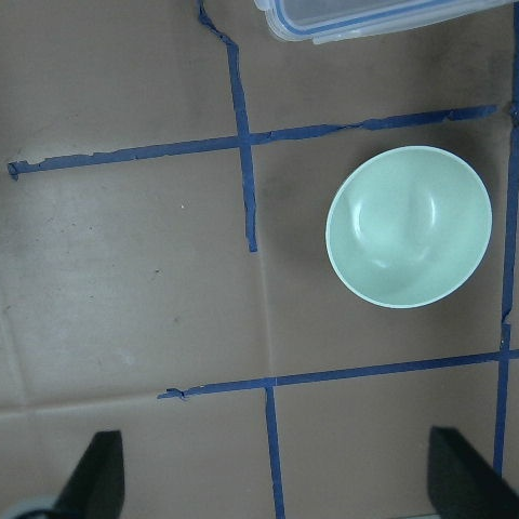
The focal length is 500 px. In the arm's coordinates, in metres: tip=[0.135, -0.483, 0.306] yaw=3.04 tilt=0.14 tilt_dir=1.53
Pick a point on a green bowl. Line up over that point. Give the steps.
Green bowl: pixel (408, 231)
Going straight down, the gripper lands at: (246, 245)
Gap right in the image ≈ 0.148 m
Gap up in the image ≈ 0.010 m
Image right, in the arm's axes = (cos(yaw), sin(yaw)) = (cos(3.04), sin(3.04)) = (-0.995, 0.101)
Image up, in the arm's axes = (-sin(yaw), cos(yaw)) = (-0.101, -0.995)
Move = gap right * image right + gap up * image up = 0.148 * (-0.995, 0.101) + 0.010 * (-0.101, -0.995) = (-0.148, 0.005) m
New position = tip + move = (0.135, -0.483) + (-0.148, 0.005) = (-0.013, -0.478) m
Distance to move = sqrt((-0.148)^2 + 0.005^2) = 0.148 m
Already lined up (within 0.02 m)? 0.148 >= 0.02, so no
